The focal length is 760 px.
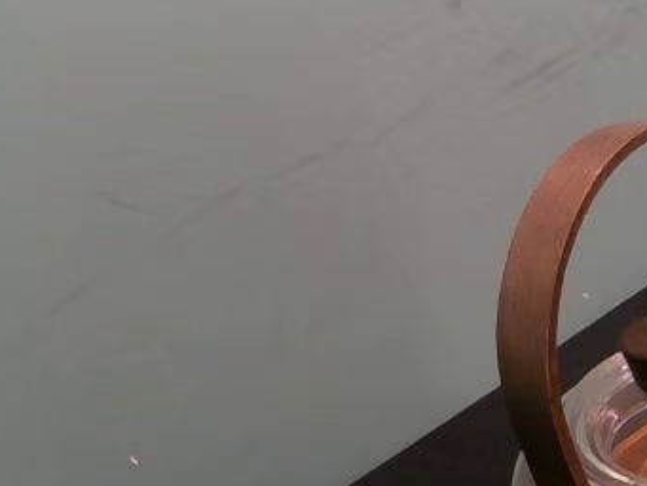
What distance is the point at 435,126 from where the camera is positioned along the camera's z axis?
413 mm

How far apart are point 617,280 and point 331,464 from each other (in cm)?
20.5

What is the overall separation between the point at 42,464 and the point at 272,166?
196 millimetres

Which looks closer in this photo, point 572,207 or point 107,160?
point 572,207

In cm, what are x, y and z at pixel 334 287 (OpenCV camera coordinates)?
(0.7, 2.4, 42.0)

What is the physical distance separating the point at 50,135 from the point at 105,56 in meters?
0.05

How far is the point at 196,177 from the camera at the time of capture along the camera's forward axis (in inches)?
15.23

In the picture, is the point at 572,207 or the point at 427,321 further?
the point at 427,321

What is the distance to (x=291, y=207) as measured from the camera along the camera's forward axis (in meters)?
0.40

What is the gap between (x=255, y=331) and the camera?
1.365 feet

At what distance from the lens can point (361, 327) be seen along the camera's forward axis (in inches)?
16.92

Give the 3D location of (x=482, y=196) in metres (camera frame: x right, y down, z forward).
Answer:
(0.092, -0.027, 0.430)

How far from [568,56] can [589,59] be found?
15mm

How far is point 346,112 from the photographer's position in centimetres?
39.8

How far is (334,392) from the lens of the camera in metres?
0.44

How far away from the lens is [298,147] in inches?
15.57

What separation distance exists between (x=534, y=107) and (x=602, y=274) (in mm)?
113

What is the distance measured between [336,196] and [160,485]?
0.18m

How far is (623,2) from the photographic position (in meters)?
0.43

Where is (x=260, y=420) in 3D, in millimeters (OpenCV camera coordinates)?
(-34, 98, 431)

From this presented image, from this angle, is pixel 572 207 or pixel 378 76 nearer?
pixel 572 207
